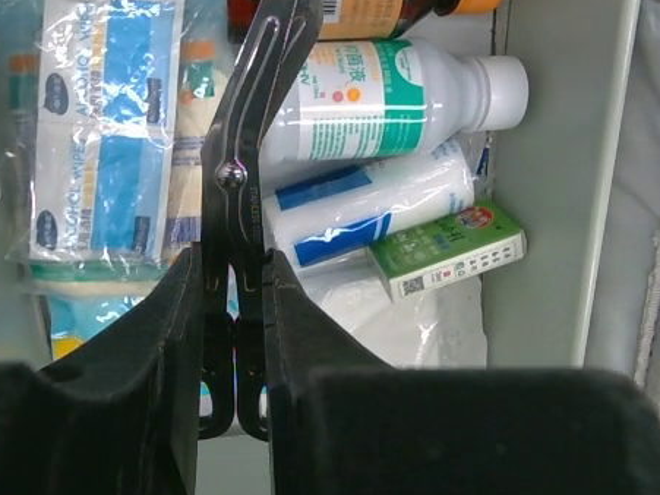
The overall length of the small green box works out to 6 centimeters.
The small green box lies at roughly 22 centimeters from the camera.
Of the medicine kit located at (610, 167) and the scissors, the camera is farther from the medicine kit.
